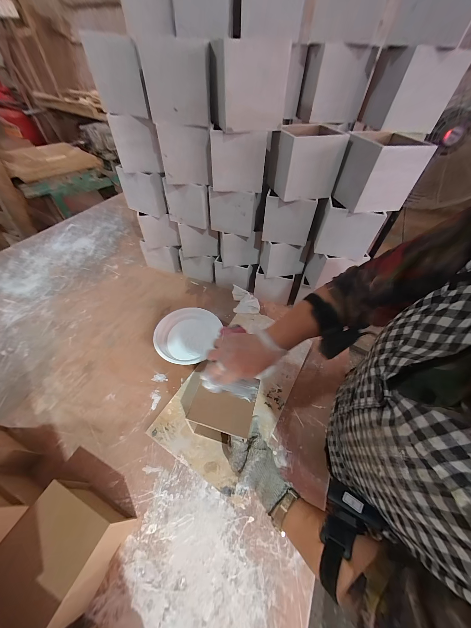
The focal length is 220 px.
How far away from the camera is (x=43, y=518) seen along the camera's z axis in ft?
0.957

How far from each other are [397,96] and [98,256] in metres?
0.952

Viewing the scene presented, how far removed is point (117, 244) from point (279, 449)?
3.058ft

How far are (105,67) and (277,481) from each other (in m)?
0.857

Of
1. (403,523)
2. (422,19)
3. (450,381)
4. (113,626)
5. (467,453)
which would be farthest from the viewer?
(422,19)

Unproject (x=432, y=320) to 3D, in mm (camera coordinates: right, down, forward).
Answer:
(181, 6, 199)

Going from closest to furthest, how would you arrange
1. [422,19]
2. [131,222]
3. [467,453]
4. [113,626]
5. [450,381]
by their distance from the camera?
[467,453] < [450,381] < [113,626] < [422,19] < [131,222]

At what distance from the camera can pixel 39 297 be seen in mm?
684

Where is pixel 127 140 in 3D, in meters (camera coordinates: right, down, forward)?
(-0.253, -0.406, 0.503)

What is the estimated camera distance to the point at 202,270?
74.5 cm

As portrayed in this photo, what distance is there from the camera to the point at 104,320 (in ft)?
2.093

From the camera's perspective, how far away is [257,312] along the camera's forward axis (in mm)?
660

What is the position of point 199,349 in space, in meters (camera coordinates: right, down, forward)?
(-0.097, 0.093, 0.573)

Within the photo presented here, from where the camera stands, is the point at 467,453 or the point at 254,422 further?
the point at 254,422

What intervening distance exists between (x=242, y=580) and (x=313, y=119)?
34.25 inches

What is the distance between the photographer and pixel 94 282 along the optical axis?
2.452 ft

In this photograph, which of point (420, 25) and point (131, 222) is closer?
point (420, 25)

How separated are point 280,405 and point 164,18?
0.911 metres

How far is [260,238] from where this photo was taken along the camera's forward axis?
0.609m

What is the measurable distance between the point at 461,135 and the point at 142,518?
147.7 cm

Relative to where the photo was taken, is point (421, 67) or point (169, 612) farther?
point (421, 67)

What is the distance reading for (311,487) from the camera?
0.407 metres

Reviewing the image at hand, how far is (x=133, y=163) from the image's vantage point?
539 millimetres
